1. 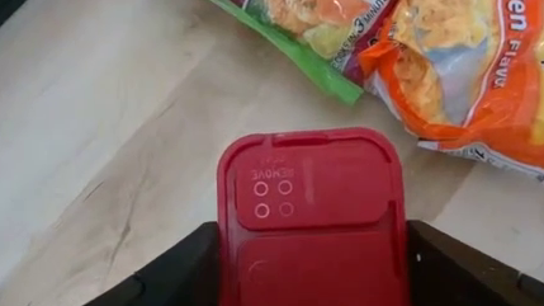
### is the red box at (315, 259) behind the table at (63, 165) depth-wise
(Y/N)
N

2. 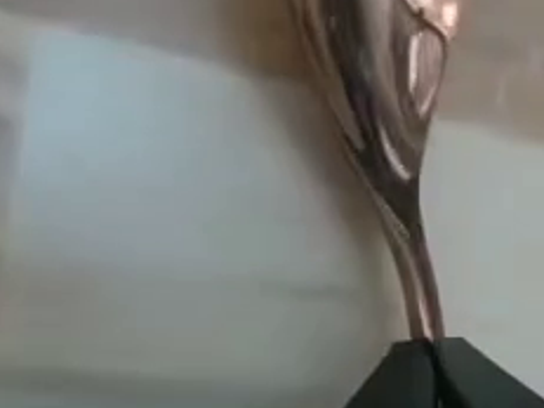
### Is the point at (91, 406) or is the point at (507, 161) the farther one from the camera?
point at (507, 161)

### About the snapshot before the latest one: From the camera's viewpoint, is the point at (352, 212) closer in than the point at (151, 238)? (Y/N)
Y

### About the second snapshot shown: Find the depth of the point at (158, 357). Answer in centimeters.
10.5

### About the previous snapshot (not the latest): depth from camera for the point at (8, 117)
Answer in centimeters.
20.1

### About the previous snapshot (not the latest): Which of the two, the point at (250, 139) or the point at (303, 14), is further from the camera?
point at (303, 14)

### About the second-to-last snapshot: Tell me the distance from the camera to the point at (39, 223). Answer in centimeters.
18.8

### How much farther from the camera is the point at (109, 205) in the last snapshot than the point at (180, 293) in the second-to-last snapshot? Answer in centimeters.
3.6

